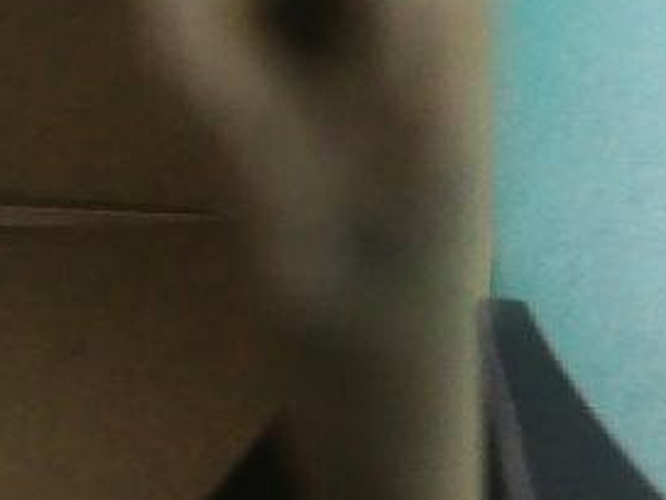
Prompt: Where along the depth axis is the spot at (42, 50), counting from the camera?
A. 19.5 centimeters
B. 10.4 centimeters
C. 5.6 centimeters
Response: A

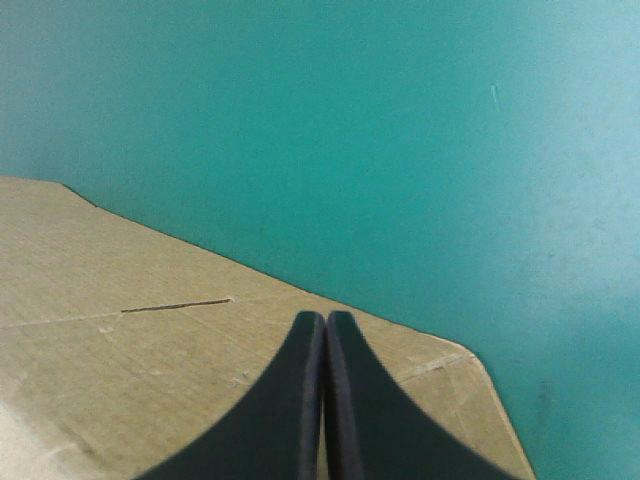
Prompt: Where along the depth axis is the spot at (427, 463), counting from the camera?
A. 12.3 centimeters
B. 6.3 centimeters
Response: B

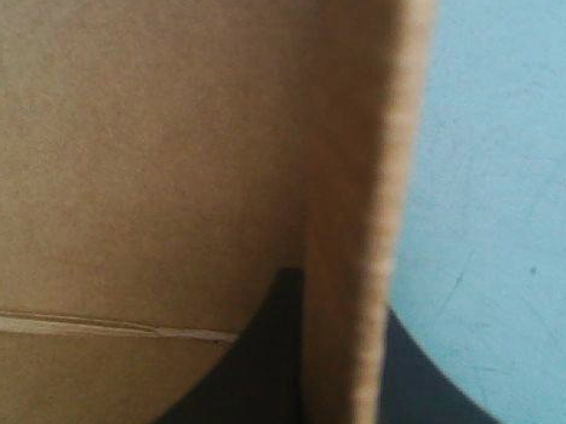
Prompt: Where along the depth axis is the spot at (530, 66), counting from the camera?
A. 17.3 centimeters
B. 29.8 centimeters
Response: B

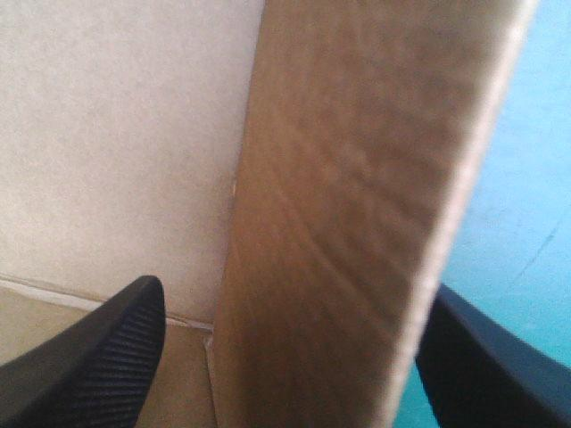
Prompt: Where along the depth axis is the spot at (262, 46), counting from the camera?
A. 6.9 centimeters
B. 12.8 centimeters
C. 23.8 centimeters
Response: B

